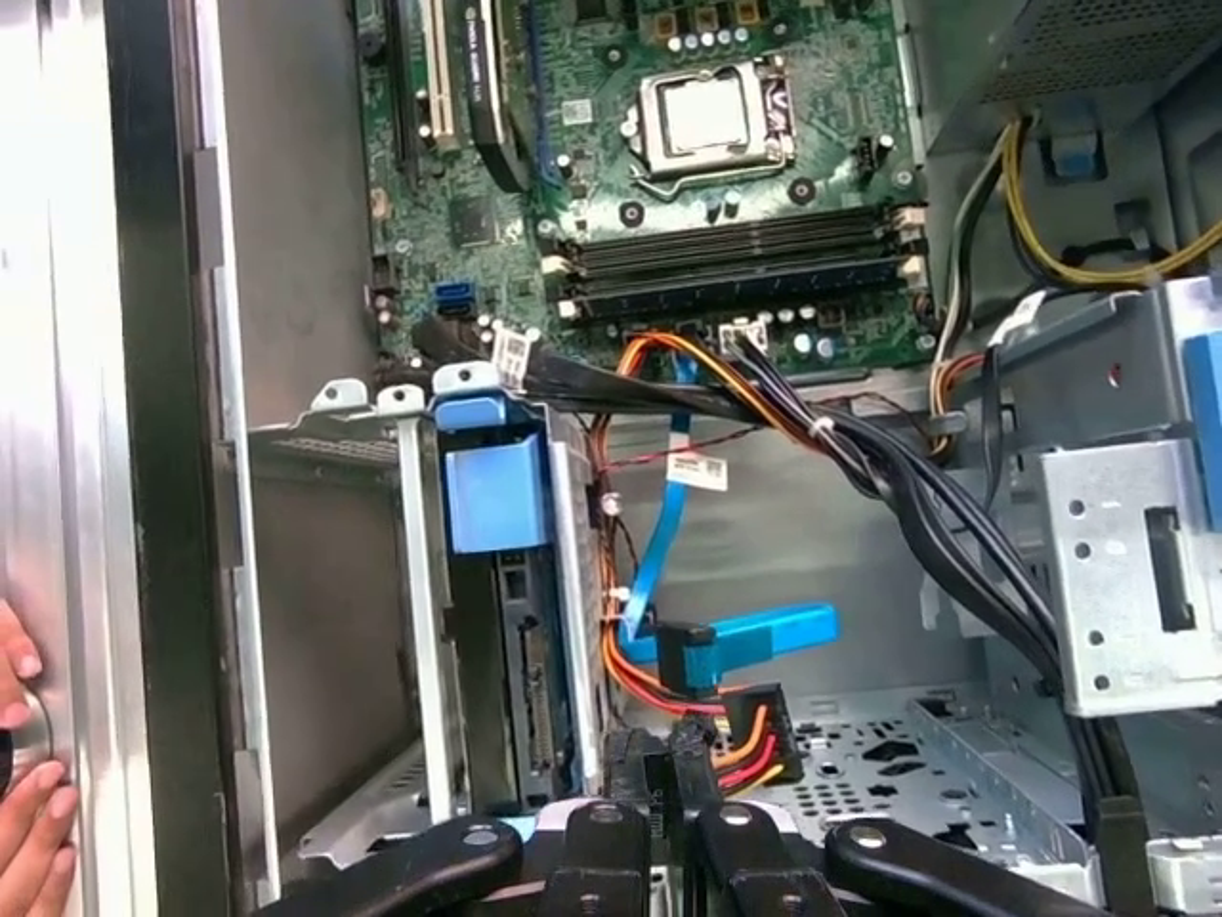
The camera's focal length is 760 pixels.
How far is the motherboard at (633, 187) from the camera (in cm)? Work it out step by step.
Physical size: about 24.6 cm
Opposite edges: (371, 187), (923, 187)
Apparent size = 923 - 371 = 552 px
Distance = focal length * physical size / apparent size = 760 * 24.6 / 552 = 33.9 cm
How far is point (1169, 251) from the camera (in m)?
0.32
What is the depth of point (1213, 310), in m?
0.17
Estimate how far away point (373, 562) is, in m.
0.32
